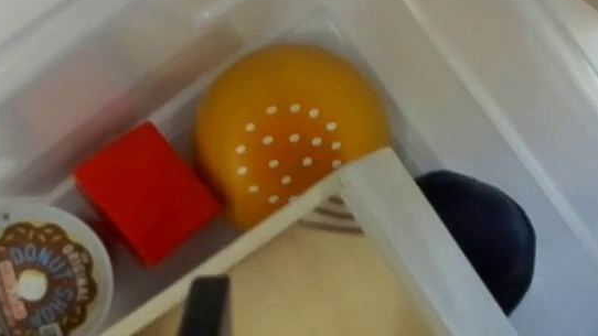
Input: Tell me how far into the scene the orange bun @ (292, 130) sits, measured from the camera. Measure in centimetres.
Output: The depth is 27.0 cm.
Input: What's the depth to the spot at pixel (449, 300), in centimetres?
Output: About 22.1 cm.
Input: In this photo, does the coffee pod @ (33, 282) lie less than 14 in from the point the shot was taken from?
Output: Yes.
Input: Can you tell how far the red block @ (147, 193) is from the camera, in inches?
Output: It's roughly 10.1 in from the lens.
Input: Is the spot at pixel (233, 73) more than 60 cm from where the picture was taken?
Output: No.
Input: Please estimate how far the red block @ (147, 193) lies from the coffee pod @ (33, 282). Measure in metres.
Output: About 0.044 m apart.
